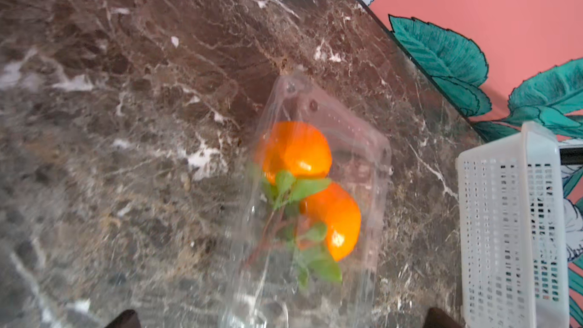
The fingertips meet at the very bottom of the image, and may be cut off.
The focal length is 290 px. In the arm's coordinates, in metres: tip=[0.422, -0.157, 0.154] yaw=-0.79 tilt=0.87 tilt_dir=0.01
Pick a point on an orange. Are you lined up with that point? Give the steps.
Orange: pixel (330, 206)
Spot straight below the gripper: (155, 258)
Error right in the image ≈ 0.119 m
Error up in the image ≈ 0.032 m
Image right, in the arm's axes = (cos(yaw), sin(yaw)) = (cos(-0.79), sin(-0.79)) = (0.704, -0.710)
Image up, in the arm's axes = (-sin(yaw), cos(yaw)) = (0.710, 0.704)
Move = error right * image right + error up * image up = 0.119 * (0.704, -0.710) + 0.032 * (0.710, 0.704) = (0.106, -0.062) m
New position = tip + move = (0.422, -0.157) + (0.106, -0.062) = (0.528, -0.219) m
Distance to move = sqrt(0.106^2 + (-0.062)^2) = 0.123 m
Lined up (within 0.02 m)? 0.123 >= 0.02, so no
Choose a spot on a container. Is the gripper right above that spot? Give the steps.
Container: pixel (299, 297)
Spot straight below the gripper: (155, 258)
Error right in the image ≈ 0.134 m
Error up in the image ≈ -0.051 m
Image right, in the arm's axes = (cos(yaw), sin(yaw)) = (cos(-0.79), sin(-0.79)) = (0.704, -0.710)
Image up, in the arm's axes = (-sin(yaw), cos(yaw)) = (0.710, 0.704)
Move = error right * image right + error up * image up = 0.134 * (0.704, -0.710) + (-0.051) * (0.710, 0.704) = (0.058, -0.131) m
New position = tip + move = (0.422, -0.157) + (0.058, -0.131) = (0.480, -0.288) m
Distance to move = sqrt(0.058^2 + (-0.131)^2) = 0.143 m
Lined up (within 0.02 m)? 0.143 >= 0.02, so no
